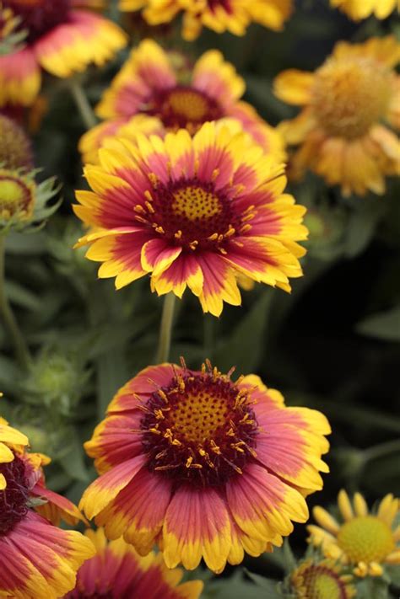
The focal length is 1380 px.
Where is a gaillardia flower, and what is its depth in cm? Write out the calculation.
Location: (202, 466)
Edges: (98, 469), (322, 462)
Span in the image = sqrt((322 - 98)^2 + (469 - 462)^2) = 224 px
Real span: about 5.7 cm
Distance = focal length * real span / span in the image = 1380 * 5.7 / 224 = 35.1 cm
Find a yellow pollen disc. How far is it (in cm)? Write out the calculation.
Location: (350, 95)
Edges: (323, 128), (377, 63)
Span in the image = sqrt((377 - 323)^2 + (128 - 63)^2) = 85 px
Real span: about 3.0 cm
Distance = focal length * real span / span in the image = 1380 * 3.0 / 85 = 48.7 cm
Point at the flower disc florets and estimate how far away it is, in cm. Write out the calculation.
Location: (199, 428)
Edges: (159, 471), (238, 387)
Span in the image = sqrt((238 - 159)^2 + (471 - 387)^2) = 115 px
Real span: about 2.9 cm
Distance = focal length * real span / span in the image = 1380 * 2.9 / 115 = 34.8 cm
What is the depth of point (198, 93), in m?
0.469
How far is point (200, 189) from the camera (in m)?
0.381
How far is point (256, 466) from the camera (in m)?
0.354
